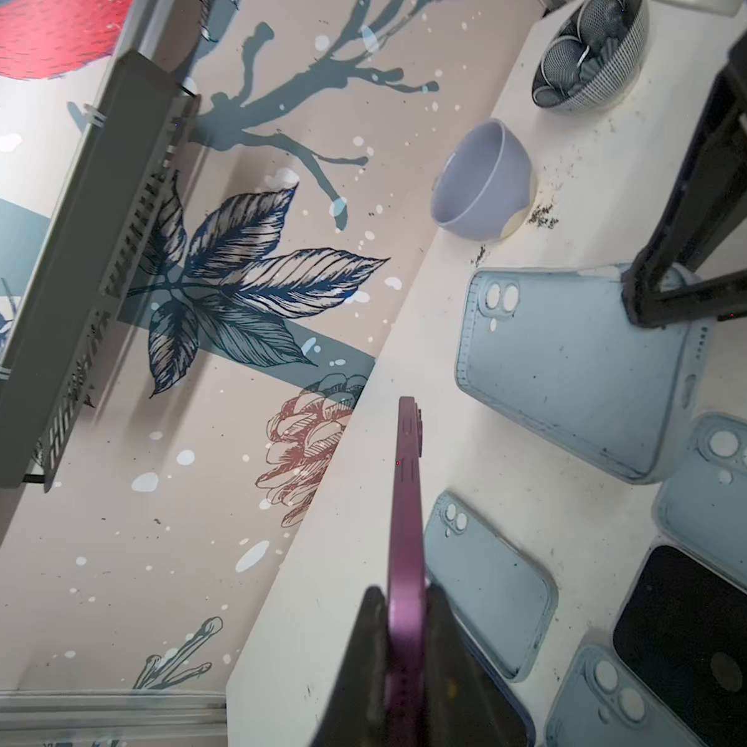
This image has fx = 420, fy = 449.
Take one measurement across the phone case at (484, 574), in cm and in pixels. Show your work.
Real size ≈ 15.3 cm
Opposite edges: (432, 509), (540, 643)
Size in the image = √((540 - 432)² + (643 - 509)²) = 172 px
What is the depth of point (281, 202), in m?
0.57
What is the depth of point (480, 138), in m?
0.47
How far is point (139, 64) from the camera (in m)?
0.35
